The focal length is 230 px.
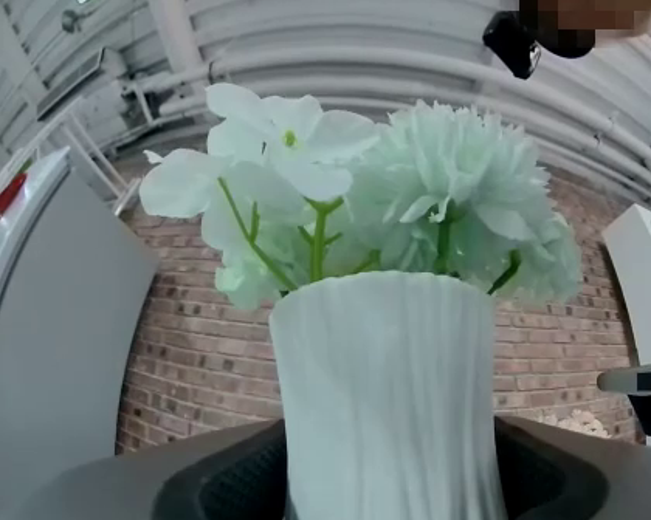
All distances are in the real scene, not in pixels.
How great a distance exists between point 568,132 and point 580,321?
3.958 ft

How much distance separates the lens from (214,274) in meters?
0.932

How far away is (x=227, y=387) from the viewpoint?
689 mm

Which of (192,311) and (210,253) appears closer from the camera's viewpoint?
(192,311)

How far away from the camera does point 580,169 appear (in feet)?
3.488

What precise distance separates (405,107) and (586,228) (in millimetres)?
1254

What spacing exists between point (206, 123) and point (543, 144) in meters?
2.336

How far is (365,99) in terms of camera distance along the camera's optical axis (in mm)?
1225

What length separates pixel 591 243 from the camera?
30.55 inches

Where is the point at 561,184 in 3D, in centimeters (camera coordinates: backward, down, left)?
(-103.1, -58.4, -145.2)

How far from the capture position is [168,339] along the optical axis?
0.815 meters

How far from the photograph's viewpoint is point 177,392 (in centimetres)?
70.4

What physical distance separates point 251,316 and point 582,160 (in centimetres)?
218.7

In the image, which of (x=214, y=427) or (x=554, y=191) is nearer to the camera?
(x=214, y=427)

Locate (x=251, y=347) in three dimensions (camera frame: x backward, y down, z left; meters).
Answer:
(-0.750, 0.279, 0.253)

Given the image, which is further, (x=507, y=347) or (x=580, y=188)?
(x=580, y=188)

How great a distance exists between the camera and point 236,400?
664 millimetres
